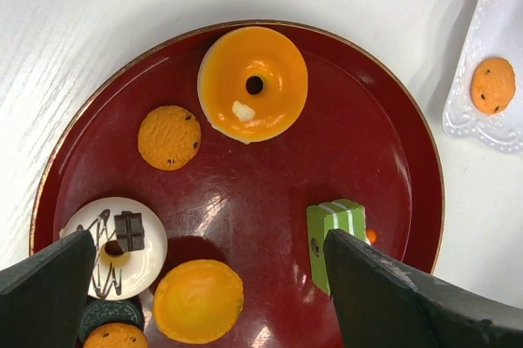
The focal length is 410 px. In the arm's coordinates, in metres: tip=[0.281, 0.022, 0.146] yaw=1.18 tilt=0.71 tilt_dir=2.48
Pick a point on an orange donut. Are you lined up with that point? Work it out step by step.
Orange donut: pixel (252, 83)
Where the gripper would land if lowered straight down: (166, 177)
Gap right in the image ≈ 0.052 m
Gap up in the image ≈ 0.060 m
Image right, in the arm's axes = (cos(yaw), sin(yaw)) = (cos(1.18), sin(1.18)) = (0.381, 0.925)
Image up, in the arm's axes = (-sin(yaw), cos(yaw)) = (-0.925, 0.381)
Move = gap right · image right + gap up · image up = 0.052 · (0.381, 0.925) + 0.060 · (-0.925, 0.381) = (-0.036, 0.071) m
New position = tip + move = (0.281, 0.022) + (-0.036, 0.071) = (0.245, 0.093) m
Distance to move = √((-0.036)² + 0.071²) = 0.080 m
Lined up (within 0.02 m)? 0.080 ≥ 0.02, so no
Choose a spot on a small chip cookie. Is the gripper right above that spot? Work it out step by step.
Small chip cookie: pixel (170, 132)
Where the gripper would land if lowered straight down: (166, 177)
Gap right in the image ≈ 0.002 m
Gap up in the image ≈ 0.031 m
Image right, in the arm's axes = (cos(yaw), sin(yaw)) = (cos(1.18), sin(1.18)) = (0.381, 0.925)
Image up, in the arm's axes = (-sin(yaw), cos(yaw)) = (-0.925, 0.381)
Move = gap right · image right + gap up · image up = 0.002 · (0.381, 0.925) + 0.031 · (-0.925, 0.381) = (-0.028, 0.014) m
New position = tip + move = (0.281, 0.022) + (-0.028, 0.014) = (0.253, 0.036) m
Distance to move = √((-0.028)² + 0.014²) = 0.031 m
Lined up (within 0.02 m)? 0.031 ≥ 0.02, so no
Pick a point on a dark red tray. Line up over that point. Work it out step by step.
Dark red tray: pixel (354, 153)
Where the gripper would land if lowered straight down: (166, 177)
Gap right in the image ≈ 0.144 m
Gap up in the image ≈ 0.011 m
Image right, in the arm's axes = (cos(yaw), sin(yaw)) = (cos(1.18), sin(1.18)) = (0.381, 0.925)
Image up, in the arm's axes = (-sin(yaw), cos(yaw)) = (-0.925, 0.381)
Move = gap right · image right + gap up · image up = 0.144 · (0.381, 0.925) + 0.011 · (-0.925, 0.381) = (0.045, 0.137) m
New position = tip + move = (0.281, 0.022) + (0.045, 0.137) = (0.326, 0.159) m
Distance to move = √(0.045² + 0.137²) = 0.144 m
Already lined up (within 0.02 m)? 0.144 ≥ 0.02, so no
